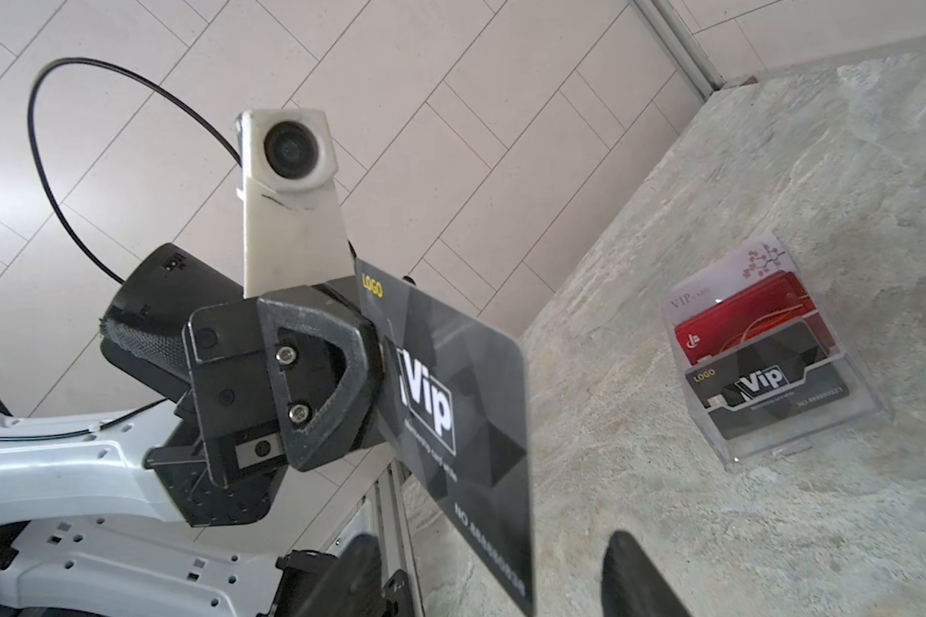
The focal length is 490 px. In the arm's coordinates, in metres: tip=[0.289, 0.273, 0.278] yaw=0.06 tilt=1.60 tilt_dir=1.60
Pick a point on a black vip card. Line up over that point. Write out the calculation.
Black vip card: at (451, 405)
Going straight down, the gripper lands at: (501, 580)
Gap right in the picture ≈ 0.008 m, ignoring height (the point only appears left of the landing spot because of the viewpoint)
Gap up in the picture ≈ 0.023 m
Picture right, in the arm's axes = (cos(yaw), sin(yaw)) = (cos(0.06), sin(0.06)) = (0.998, 0.060)
Picture up, in the arm's axes = (-sin(yaw), cos(yaw)) = (-0.060, 0.998)
Move = gap right × picture right + gap up × picture up = 0.008 × (0.998, 0.060) + 0.023 × (-0.060, 0.998) = (0.007, 0.023) m
Goal = tip + move = (0.289, 0.273) + (0.007, 0.023) = (0.296, 0.296) m
Length of the move = √(0.007² + 0.023²) = 0.024 m
Already lined up (within 0.02 m)? 0.024 ≥ 0.02, so no
